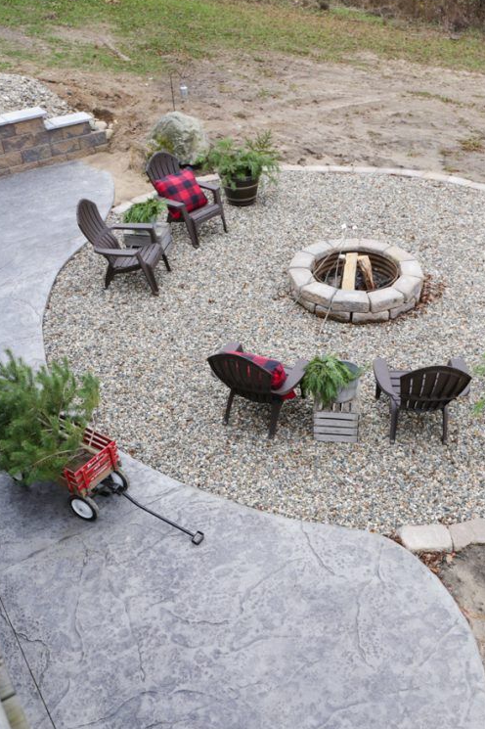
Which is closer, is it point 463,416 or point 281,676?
point 281,676

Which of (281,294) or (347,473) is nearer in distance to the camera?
(347,473)

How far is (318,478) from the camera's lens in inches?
177

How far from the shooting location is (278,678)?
329 centimetres

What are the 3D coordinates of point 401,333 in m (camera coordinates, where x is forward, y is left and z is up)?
(5.90, -1.51, 0.30)

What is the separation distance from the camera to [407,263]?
644cm

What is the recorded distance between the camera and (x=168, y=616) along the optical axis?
3.61 m

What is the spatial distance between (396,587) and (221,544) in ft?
3.71

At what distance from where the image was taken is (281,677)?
3291 mm

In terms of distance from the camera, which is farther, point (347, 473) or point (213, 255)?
point (213, 255)

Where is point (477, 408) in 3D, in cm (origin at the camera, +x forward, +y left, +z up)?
(470, -180, -34)

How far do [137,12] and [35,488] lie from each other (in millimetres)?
14620

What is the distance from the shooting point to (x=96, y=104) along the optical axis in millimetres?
11088

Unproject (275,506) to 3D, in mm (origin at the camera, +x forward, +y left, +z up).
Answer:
(4287, -228, -987)

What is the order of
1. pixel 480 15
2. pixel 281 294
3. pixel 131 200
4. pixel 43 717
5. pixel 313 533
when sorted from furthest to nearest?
pixel 480 15
pixel 131 200
pixel 281 294
pixel 313 533
pixel 43 717

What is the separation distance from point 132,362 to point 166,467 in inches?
55.1

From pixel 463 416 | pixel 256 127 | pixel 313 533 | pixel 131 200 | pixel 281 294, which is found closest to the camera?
pixel 313 533

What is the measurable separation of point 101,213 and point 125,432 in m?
4.19

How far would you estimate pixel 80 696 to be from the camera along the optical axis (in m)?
3.28

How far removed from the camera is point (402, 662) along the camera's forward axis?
3.32 meters

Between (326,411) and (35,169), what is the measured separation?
7.08 m

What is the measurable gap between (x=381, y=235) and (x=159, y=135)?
371 cm

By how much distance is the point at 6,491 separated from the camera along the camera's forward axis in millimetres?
4537
